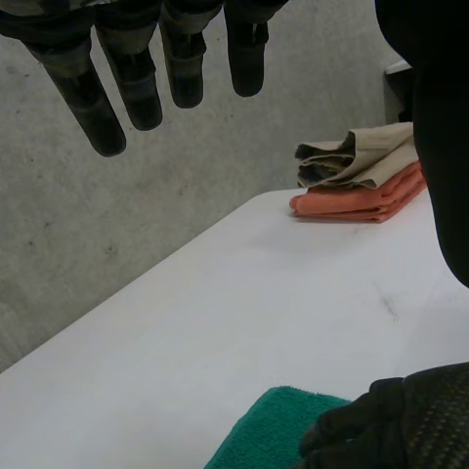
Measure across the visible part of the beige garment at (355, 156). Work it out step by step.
Physical span ≈ 8.4 cm
Endpoints: (352, 130), (360, 185)
Span in pixels = √((360 - 352)² + (185 - 130)²) = 56 px
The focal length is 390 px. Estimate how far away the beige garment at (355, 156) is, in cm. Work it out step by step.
Depth = focal length × physical span / span in pixels = 390 × 8.4 / 56 = 58.5 cm
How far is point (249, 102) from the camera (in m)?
0.991
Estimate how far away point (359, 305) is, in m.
0.436
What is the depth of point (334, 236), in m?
0.615
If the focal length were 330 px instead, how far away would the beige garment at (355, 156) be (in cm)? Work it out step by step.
Depth = focal length × physical span / span in pixels = 330 × 8.4 / 56 = 49.5 cm
